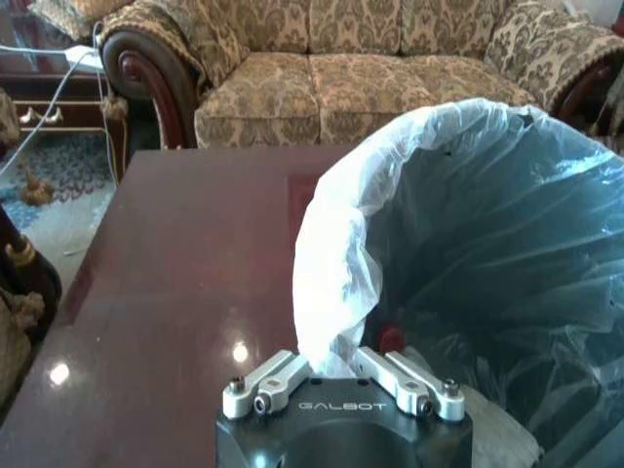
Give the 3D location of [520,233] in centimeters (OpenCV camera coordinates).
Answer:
(18.2, -0.2, 28.3)

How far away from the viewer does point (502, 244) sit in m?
0.29

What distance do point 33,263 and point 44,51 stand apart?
30.30 inches

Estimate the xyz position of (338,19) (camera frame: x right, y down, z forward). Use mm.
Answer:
(116, -873, 1693)

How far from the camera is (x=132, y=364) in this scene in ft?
1.70

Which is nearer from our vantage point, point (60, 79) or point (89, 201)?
point (60, 79)

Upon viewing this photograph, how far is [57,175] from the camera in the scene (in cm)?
165.9

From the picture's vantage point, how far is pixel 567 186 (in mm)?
254

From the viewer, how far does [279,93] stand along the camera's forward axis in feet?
4.44

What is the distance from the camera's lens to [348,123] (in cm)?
134.8

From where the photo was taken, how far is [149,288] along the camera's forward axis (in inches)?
24.47

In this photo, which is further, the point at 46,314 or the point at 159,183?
the point at 46,314

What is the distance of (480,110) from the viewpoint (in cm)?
24.1

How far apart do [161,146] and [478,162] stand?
55.12 inches

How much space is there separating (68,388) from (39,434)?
5.5 centimetres

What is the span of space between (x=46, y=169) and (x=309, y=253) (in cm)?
211.5

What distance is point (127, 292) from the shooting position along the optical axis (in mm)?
613

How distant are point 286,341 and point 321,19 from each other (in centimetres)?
151.9

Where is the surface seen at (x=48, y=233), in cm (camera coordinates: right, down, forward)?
(-123.8, -0.9, 144.3)

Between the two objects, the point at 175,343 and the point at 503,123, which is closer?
the point at 503,123

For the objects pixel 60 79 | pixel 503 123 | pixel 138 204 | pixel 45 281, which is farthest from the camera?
pixel 60 79

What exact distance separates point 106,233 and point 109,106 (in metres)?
0.79

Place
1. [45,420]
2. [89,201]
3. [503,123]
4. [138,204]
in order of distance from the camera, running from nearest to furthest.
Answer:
[503,123] < [45,420] < [138,204] < [89,201]
